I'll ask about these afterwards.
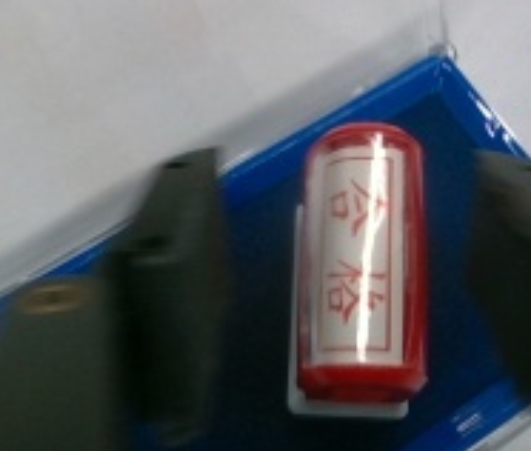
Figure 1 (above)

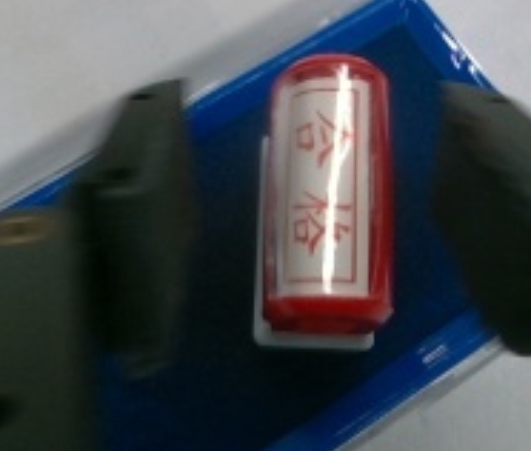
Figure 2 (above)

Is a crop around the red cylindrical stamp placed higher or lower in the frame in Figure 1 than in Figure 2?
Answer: lower
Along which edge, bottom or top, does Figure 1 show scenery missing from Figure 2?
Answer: top
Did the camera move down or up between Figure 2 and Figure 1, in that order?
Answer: up
